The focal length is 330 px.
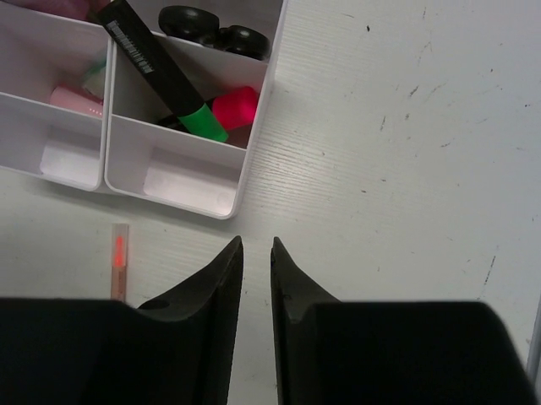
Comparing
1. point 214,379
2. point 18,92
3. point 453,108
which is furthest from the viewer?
point 453,108

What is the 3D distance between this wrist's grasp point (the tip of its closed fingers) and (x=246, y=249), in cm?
15.8

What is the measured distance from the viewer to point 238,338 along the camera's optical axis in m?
0.301

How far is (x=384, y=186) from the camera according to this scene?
313 mm

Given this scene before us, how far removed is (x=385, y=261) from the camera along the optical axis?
0.310 metres

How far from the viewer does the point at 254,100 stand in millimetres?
237

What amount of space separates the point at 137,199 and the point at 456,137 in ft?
1.013

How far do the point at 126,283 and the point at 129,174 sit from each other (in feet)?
0.342

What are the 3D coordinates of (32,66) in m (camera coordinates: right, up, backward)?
(-0.192, 0.114, -0.264)

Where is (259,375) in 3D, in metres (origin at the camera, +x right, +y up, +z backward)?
(-0.011, -0.154, -0.300)

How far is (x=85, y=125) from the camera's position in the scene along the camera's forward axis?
253 mm

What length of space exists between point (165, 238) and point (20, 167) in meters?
0.131

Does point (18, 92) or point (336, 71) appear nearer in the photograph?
point (18, 92)

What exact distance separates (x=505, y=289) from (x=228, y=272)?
1.062 ft

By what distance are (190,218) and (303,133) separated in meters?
0.132

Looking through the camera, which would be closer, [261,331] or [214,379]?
[214,379]

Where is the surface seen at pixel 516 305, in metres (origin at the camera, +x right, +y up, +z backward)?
(0.235, -0.094, -0.313)

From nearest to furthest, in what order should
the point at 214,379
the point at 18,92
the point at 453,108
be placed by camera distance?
the point at 214,379 < the point at 18,92 < the point at 453,108

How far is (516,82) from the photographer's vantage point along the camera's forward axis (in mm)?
324

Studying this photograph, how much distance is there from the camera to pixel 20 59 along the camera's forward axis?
251 millimetres

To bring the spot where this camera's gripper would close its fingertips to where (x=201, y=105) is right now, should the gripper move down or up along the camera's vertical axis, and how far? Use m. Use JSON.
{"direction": "up", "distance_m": 0.085}

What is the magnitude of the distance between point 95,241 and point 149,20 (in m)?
0.194

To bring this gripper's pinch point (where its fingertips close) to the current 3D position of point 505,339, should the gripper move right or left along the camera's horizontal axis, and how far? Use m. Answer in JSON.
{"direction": "right", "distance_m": 0.029}

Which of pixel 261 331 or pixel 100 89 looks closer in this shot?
pixel 100 89

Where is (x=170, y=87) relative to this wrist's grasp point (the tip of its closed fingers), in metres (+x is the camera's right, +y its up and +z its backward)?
(-0.057, 0.093, -0.059)

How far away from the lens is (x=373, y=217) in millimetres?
311

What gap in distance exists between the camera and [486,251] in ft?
1.032
